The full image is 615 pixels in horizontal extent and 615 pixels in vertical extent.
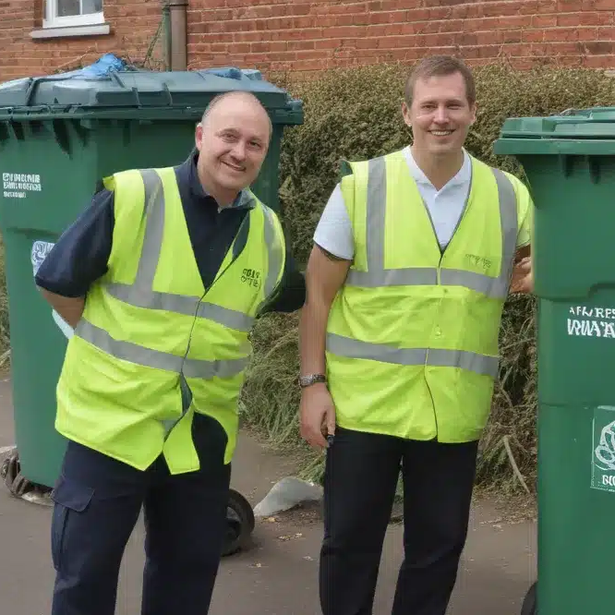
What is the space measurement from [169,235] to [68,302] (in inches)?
12.3

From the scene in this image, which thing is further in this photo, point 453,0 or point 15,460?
point 453,0

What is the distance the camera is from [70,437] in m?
3.15

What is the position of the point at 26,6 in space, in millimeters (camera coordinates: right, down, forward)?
(-2501, -2682, 11320)

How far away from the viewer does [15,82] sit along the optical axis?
204 inches

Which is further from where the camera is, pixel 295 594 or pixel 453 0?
pixel 453 0

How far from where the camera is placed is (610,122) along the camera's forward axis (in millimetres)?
3092

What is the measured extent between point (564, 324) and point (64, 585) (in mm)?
1435

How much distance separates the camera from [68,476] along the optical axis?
3.15m

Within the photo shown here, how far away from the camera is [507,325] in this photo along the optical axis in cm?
548

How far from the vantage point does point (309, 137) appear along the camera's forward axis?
660 centimetres

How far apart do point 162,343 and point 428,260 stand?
751 millimetres

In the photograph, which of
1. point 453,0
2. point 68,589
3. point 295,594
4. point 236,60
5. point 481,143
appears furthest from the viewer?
point 236,60

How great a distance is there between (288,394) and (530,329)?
155 cm

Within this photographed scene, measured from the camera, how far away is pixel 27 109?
16.3 ft

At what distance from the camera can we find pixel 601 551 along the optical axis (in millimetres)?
3156

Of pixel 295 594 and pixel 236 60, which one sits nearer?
pixel 295 594

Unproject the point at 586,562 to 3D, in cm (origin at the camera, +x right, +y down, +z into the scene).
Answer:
(73, 67, 319)

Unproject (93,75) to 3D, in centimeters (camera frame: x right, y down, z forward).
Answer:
(-83, -90, 491)

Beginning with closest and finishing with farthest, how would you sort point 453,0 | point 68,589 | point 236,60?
1. point 68,589
2. point 453,0
3. point 236,60

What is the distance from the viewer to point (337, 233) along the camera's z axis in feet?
11.0

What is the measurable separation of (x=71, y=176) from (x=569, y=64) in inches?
119

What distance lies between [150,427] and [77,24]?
8.28m
